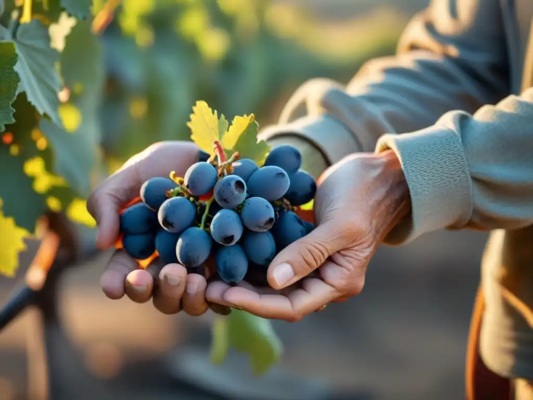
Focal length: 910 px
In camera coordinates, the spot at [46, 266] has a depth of 88 cm.
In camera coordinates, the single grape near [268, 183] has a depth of 62 cm.
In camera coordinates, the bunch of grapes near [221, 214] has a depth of 61 cm.
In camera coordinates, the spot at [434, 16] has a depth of 86 cm.
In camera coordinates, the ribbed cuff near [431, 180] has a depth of 67 cm.
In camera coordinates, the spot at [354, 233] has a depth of 65 cm.
